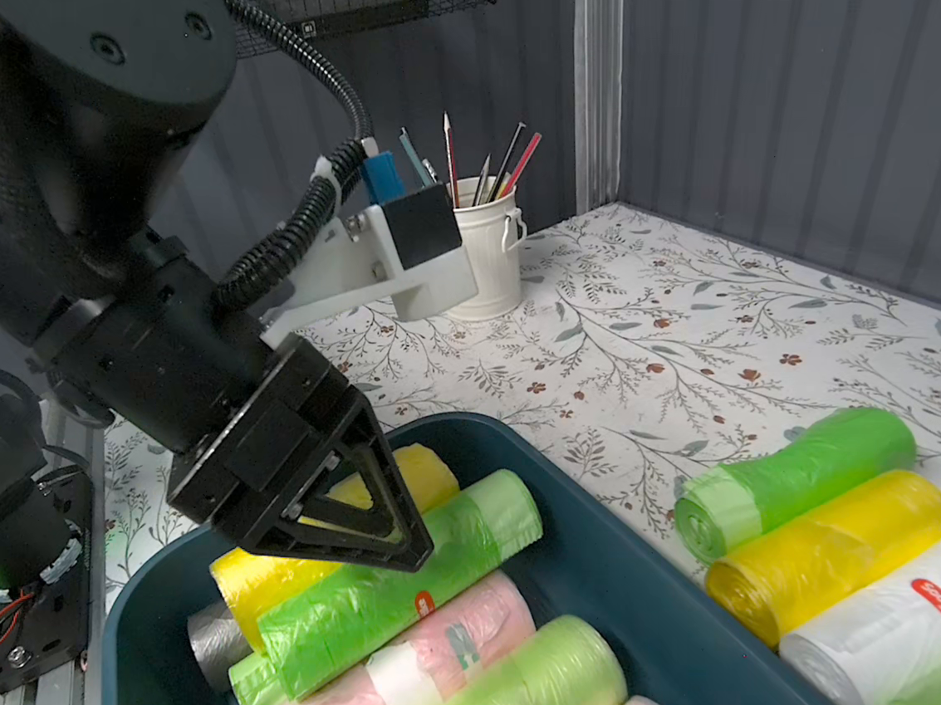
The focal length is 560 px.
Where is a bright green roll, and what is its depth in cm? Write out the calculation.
Pixel: (737, 501)
Edges: (679, 531), (903, 423)
Size in pixels = √((903 - 679)² + (531 - 423)²) = 249 px
True size ≈ 15.1 cm
Depth = focal length × true size / size in pixels = 560 × 15.1 / 249 = 34.0 cm
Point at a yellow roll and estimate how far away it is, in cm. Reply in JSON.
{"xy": [837, 546], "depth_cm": 28.6}
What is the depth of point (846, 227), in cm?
57.5
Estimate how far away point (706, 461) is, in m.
0.402
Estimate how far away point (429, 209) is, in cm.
21.8
